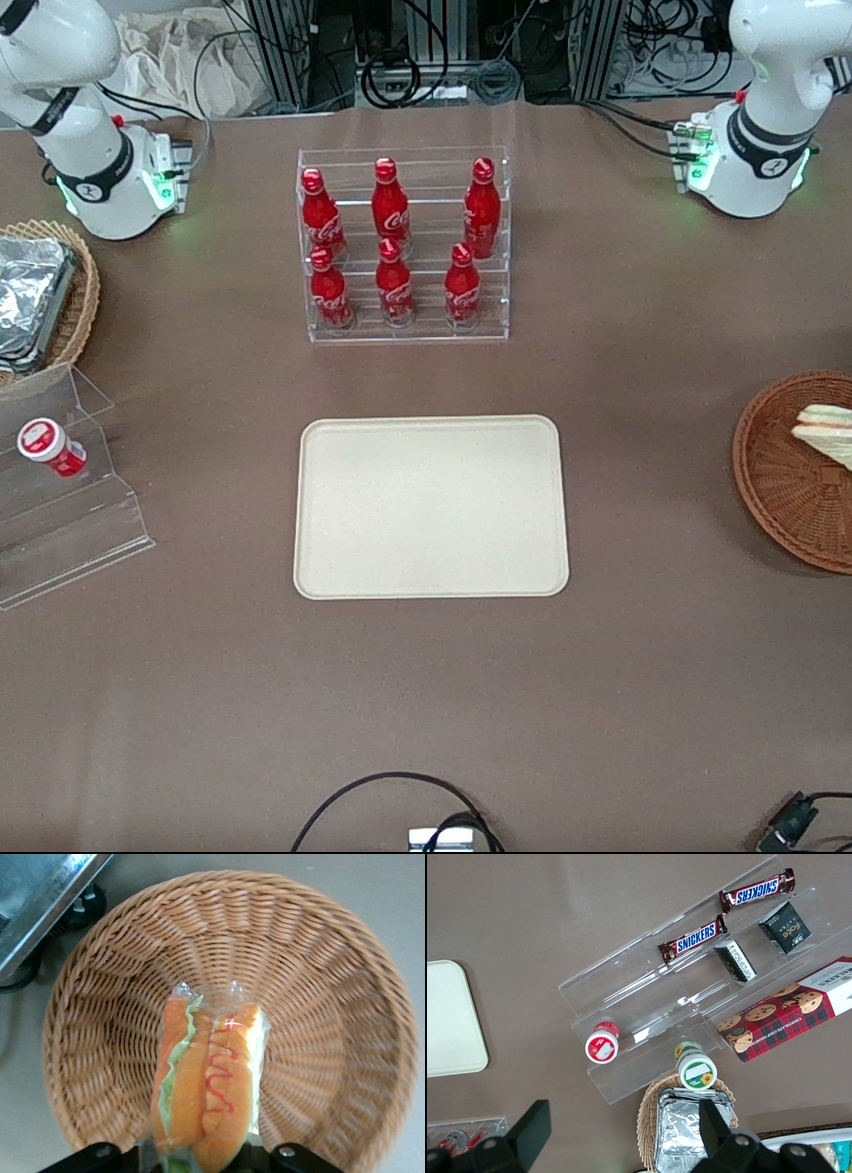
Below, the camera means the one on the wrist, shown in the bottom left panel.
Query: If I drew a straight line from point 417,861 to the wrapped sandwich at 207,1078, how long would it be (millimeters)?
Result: 279
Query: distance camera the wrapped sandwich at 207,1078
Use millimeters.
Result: 118
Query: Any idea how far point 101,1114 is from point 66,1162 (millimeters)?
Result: 183
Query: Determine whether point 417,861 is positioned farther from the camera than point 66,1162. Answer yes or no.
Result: Yes
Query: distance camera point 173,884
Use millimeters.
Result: 224
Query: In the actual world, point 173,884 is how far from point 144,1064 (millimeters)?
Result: 157
